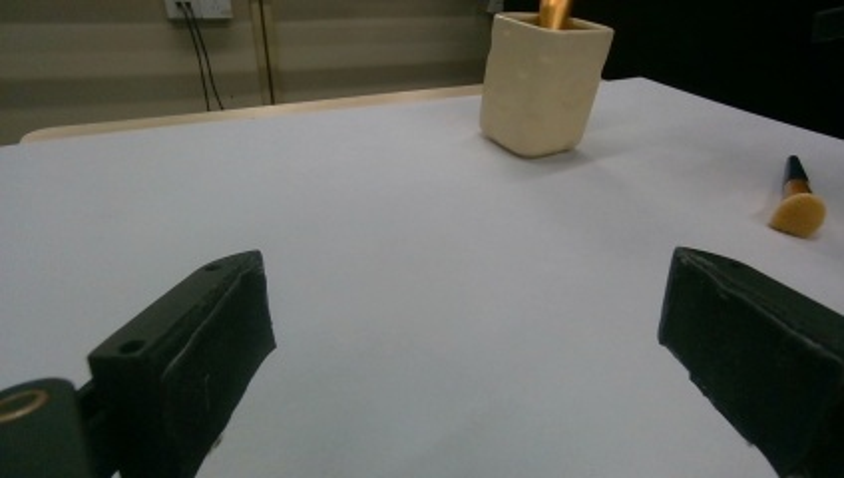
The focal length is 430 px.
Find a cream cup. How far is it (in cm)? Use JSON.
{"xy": [544, 84], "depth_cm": 34.8}
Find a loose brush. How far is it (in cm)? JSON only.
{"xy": [797, 206], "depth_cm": 31.4}
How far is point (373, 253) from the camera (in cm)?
26.4
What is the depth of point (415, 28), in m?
1.620
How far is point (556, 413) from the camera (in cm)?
18.4
